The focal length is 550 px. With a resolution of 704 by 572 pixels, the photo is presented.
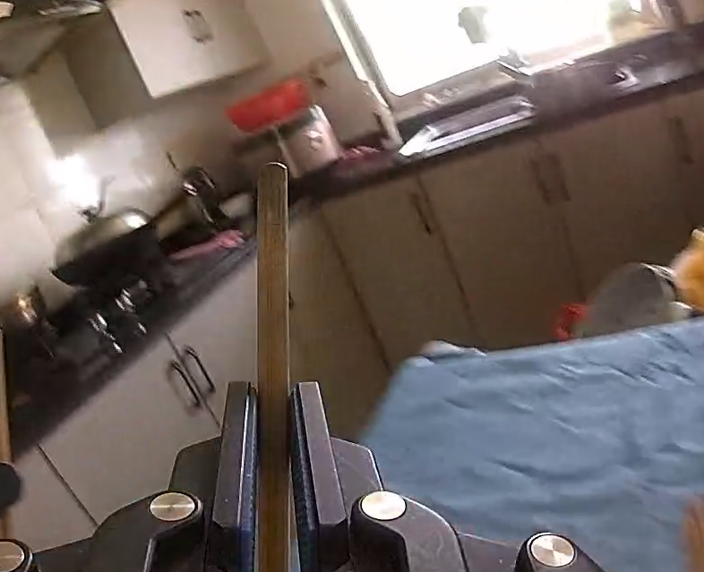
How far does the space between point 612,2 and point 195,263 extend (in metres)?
1.62

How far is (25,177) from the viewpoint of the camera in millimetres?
1401

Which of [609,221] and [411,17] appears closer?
[609,221]

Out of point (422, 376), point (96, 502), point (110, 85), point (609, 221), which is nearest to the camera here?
point (422, 376)

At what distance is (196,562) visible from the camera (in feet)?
0.23

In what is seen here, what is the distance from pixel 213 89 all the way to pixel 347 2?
663 mm

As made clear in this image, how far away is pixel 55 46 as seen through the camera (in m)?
1.30

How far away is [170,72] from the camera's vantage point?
1599mm

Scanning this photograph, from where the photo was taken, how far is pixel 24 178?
4.596ft

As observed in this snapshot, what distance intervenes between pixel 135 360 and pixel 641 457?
935mm

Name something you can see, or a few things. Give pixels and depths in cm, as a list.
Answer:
- blue cloth [588,425]: 46.7 cm

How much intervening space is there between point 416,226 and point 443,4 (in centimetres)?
91.1

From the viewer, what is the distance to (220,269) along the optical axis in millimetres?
1321

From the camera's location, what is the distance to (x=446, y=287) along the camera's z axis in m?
1.69

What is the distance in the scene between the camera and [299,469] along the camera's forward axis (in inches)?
3.74

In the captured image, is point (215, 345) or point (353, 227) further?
point (353, 227)

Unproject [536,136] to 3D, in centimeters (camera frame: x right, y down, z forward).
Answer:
(49.7, -38.4, 136.7)

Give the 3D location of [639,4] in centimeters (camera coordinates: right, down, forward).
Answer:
(104.5, -94.2, 154.9)
